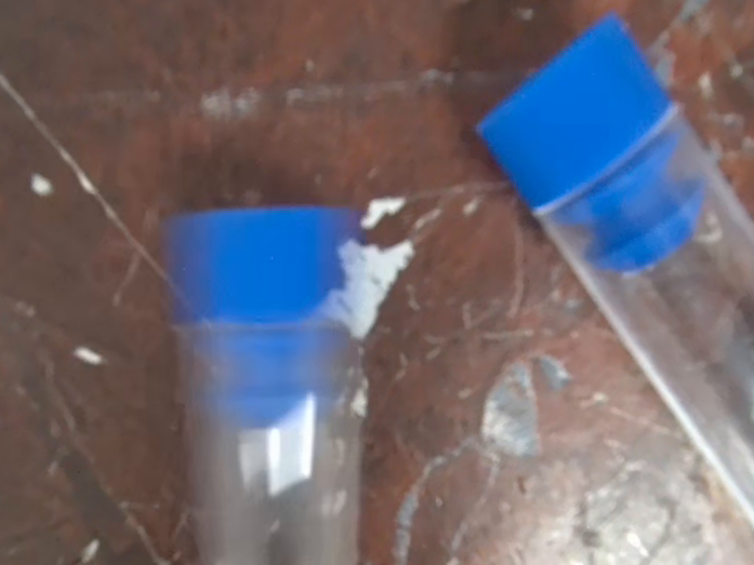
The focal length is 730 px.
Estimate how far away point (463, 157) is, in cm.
8.0
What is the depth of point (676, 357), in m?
0.083
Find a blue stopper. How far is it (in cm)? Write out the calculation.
Pixel: (574, 129)
Edges: (542, 68), (676, 248)
Apparent span = √((676 - 542)² + (248 - 68)²) = 224 px
Actual span ≈ 2.0 cm
Depth = focal length · actual span / apparent span = 730 · 2.0 / 224 = 6.5 cm
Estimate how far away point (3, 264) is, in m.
0.084
